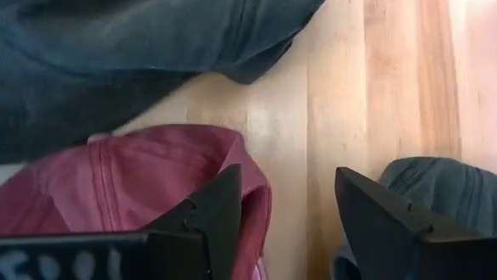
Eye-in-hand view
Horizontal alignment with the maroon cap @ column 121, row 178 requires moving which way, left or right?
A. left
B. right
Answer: A. left
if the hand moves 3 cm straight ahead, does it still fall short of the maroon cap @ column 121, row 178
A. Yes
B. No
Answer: A. Yes
